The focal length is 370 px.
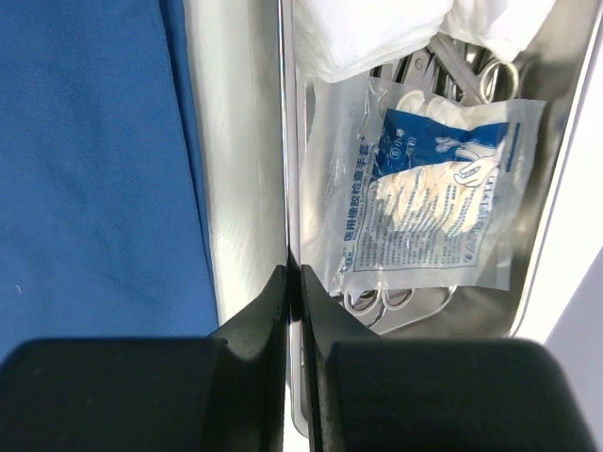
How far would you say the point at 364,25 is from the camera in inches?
5.22

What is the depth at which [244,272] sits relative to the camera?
190 mm

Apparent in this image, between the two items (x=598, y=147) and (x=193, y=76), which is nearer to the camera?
(x=193, y=76)

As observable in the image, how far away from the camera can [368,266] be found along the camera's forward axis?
0.601 ft

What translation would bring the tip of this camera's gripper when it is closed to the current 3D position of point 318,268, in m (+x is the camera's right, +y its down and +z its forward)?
(0.012, 0.001, 0.028)

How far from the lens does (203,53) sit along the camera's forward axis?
0.474 ft

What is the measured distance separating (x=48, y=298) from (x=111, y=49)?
4.22 inches

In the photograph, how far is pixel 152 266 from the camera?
16.8 centimetres

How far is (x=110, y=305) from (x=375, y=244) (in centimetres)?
12.9

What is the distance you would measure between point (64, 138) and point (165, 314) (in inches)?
3.59

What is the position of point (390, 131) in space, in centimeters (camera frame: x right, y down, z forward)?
(4.1, -4.1, 16.2)

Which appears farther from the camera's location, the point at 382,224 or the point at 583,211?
the point at 583,211

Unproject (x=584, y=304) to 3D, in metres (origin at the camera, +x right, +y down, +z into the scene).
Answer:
(0.265, 0.074, 0.332)

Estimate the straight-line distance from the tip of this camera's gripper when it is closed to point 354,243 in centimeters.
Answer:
4.2

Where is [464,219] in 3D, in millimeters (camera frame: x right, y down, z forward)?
(84, -2, 184)

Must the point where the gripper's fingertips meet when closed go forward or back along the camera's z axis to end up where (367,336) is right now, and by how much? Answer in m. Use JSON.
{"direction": "back", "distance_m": 0.069}

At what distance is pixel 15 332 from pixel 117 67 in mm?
121

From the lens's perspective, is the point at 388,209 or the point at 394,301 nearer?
the point at 388,209

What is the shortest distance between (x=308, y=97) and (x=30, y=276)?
0.14 m

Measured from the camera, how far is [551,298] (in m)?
0.31

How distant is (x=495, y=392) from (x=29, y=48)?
0.523 ft

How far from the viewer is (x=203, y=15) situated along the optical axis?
13.9cm

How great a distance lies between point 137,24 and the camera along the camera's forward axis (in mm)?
130

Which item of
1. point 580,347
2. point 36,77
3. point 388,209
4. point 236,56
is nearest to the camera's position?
point 36,77

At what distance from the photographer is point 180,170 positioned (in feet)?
0.51

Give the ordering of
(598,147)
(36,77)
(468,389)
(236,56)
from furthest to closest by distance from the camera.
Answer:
1. (598,147)
2. (236,56)
3. (36,77)
4. (468,389)

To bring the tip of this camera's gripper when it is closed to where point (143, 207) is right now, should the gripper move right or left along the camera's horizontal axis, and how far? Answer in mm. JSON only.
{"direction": "left", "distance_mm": 65}
